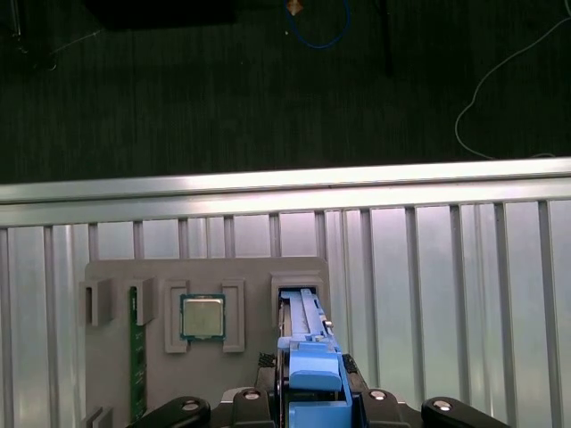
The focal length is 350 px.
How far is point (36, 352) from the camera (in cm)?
30.1
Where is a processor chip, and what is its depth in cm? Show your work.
Position in the image: (201, 309)
Edge pixels: (202, 295), (202, 339)
Size in pixels = 339 - 295 = 44 px
Physical size ≈ 3.5 cm
Distance from the camera = focal length × physical size / size in pixels = 350 × 3.5 / 44 = 27.8 cm
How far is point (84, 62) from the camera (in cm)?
112.5
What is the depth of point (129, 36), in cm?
112.8
